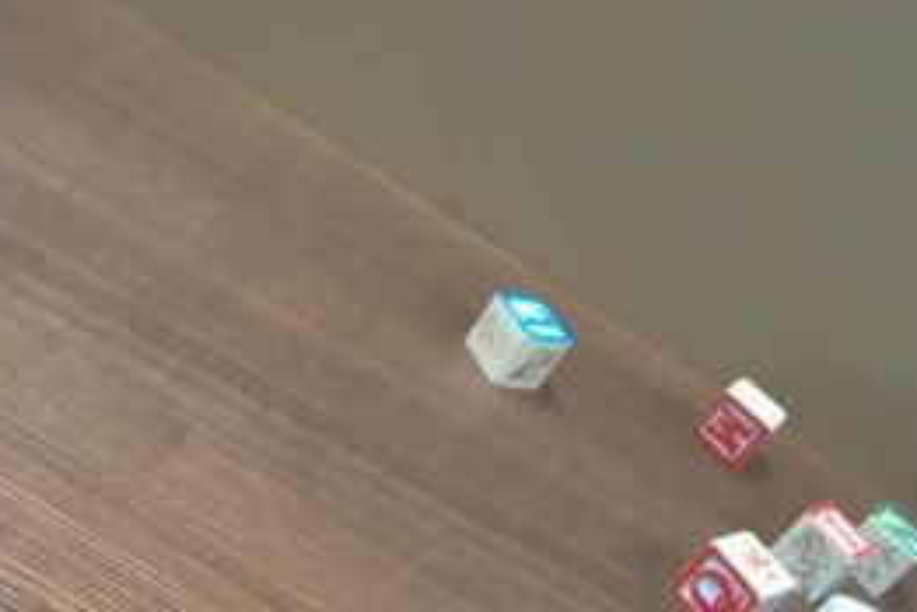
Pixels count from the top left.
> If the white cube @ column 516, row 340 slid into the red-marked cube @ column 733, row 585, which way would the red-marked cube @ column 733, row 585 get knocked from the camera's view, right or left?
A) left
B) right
B) right
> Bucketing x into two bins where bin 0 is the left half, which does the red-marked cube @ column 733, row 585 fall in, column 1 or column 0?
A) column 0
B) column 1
B) column 1
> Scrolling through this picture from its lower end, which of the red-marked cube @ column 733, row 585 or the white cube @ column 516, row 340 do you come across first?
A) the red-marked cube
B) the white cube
A) the red-marked cube
